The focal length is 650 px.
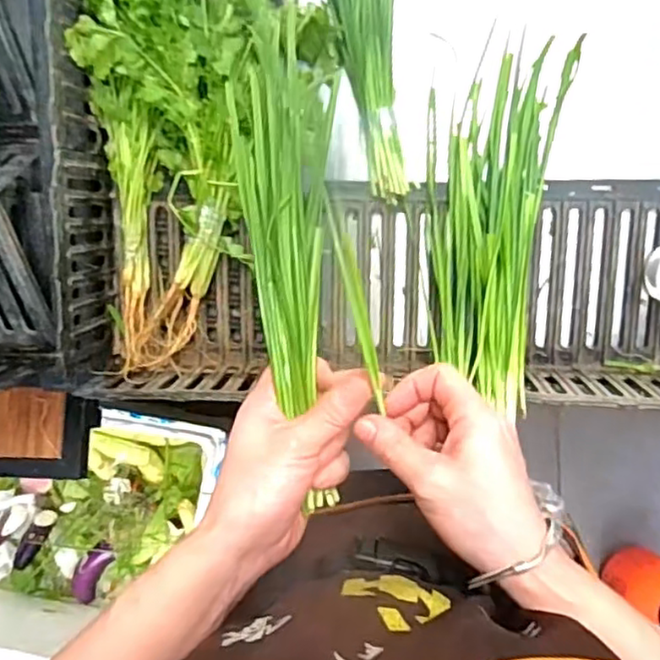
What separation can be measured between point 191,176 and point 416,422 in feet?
1.04

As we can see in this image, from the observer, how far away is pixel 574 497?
4.364 ft

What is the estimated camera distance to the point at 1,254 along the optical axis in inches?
22.57

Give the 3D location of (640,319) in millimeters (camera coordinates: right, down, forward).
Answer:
(286, -11, 590)

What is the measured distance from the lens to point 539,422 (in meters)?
1.31

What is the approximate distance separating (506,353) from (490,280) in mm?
65

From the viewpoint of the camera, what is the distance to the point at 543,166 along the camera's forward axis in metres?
0.57

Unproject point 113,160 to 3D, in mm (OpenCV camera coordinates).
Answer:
(-194, -152, 586)

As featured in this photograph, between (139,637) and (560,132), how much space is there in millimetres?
504

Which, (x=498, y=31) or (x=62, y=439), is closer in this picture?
(x=498, y=31)

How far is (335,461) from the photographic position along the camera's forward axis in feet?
1.27

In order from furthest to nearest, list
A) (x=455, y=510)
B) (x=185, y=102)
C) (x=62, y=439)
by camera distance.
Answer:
(x=62, y=439) → (x=185, y=102) → (x=455, y=510)

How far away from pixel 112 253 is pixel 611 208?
0.46 m

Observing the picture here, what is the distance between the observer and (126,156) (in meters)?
0.58

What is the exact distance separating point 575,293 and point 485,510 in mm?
327

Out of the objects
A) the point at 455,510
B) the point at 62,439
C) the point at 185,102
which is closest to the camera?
the point at 455,510

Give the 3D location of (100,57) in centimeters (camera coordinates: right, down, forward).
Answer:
(-18.7, -22.3, 53.2)

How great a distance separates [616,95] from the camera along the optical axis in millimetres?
555

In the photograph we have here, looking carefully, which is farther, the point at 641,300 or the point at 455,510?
the point at 641,300

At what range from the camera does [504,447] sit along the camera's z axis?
34.8 cm

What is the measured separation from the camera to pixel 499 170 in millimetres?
573

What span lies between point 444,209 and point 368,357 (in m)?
0.25

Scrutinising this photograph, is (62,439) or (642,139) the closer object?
(642,139)
